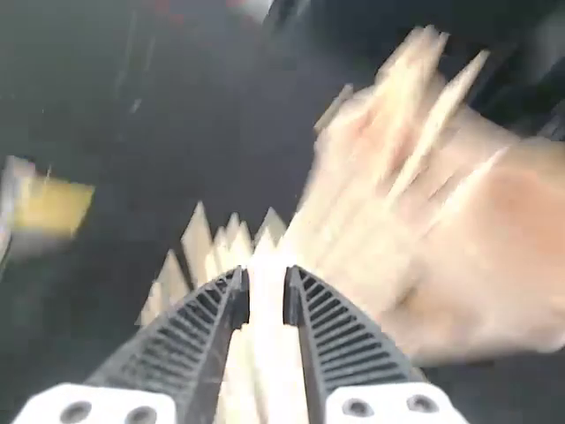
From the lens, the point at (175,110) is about 14.2 inches away.
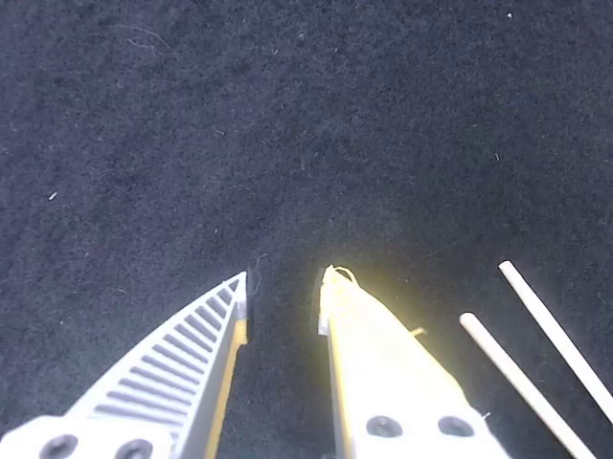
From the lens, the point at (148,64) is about 6.2 inches away.
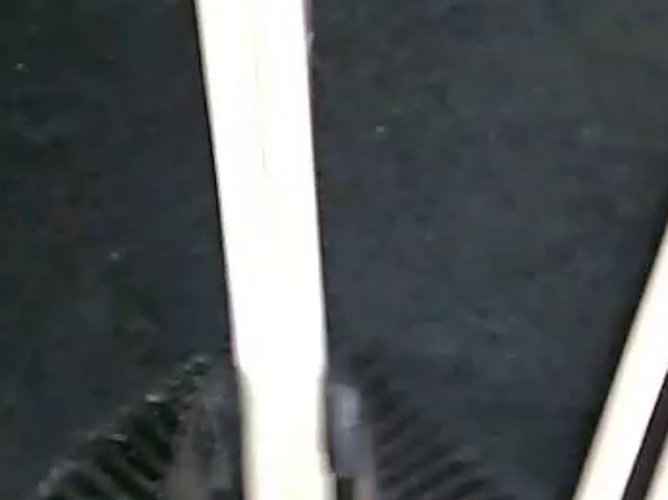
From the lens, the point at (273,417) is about 4.7 inches away.
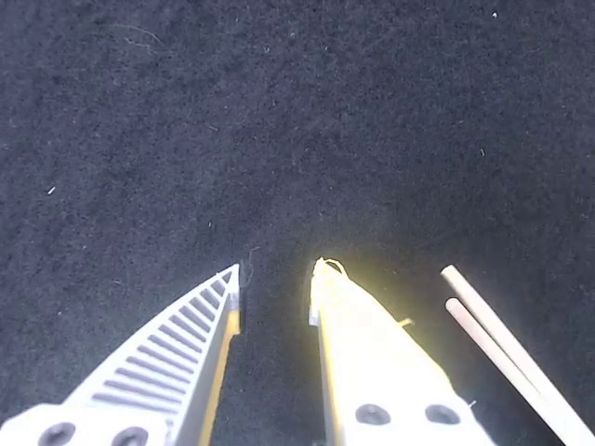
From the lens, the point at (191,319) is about 4.3 inches away.
